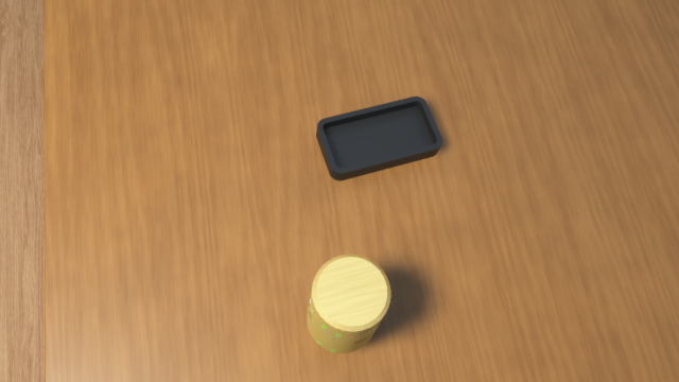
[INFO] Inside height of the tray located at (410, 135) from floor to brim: 0.013 metres
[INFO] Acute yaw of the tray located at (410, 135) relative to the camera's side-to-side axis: 18°
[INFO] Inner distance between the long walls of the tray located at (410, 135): 0.062 metres
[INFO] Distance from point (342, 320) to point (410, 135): 0.289 metres
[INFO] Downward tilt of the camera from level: 65°
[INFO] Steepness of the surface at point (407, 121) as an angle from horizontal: 0°
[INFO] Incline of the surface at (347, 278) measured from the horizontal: 0°
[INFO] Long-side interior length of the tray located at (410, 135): 0.126 metres
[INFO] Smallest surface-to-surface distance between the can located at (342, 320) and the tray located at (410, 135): 0.127 metres
